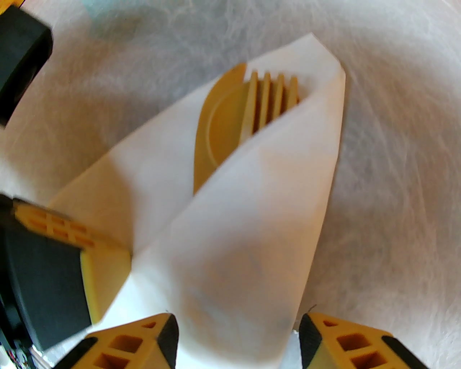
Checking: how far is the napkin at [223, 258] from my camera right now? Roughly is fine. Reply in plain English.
About 4 inches from the camera.

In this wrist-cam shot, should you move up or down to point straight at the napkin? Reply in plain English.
Up, in the camera frame.

